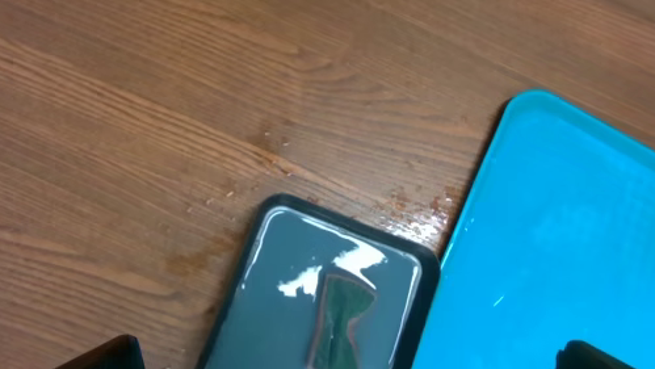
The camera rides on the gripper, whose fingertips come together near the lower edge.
fingertips to the green sponge (centimeters): 33.5
